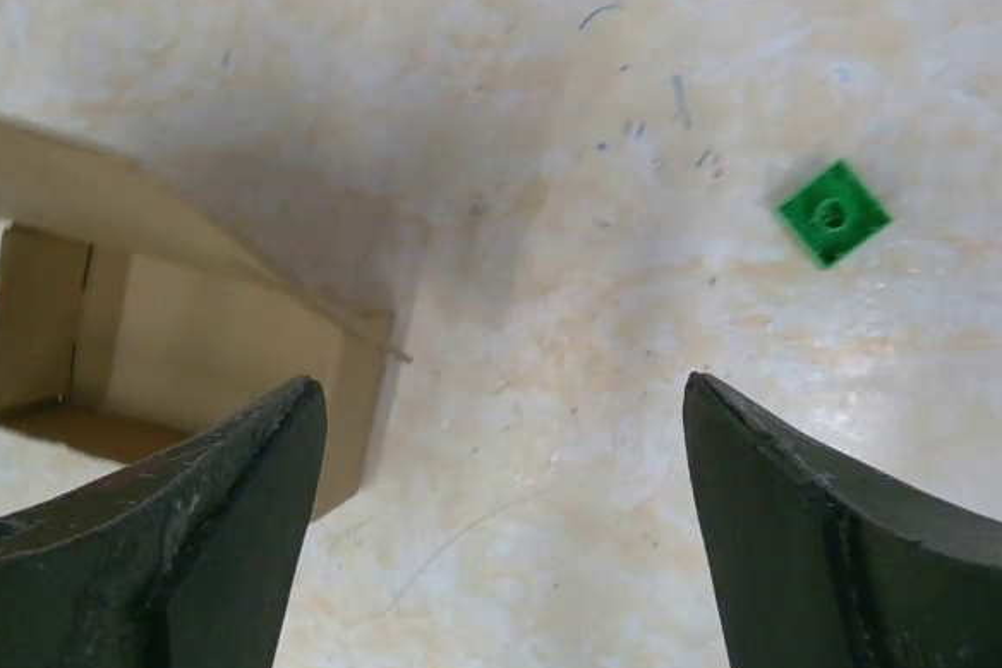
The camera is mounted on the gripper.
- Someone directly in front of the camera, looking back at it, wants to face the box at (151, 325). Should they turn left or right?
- Right.
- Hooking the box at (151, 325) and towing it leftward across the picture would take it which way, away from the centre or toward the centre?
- Away from the centre.
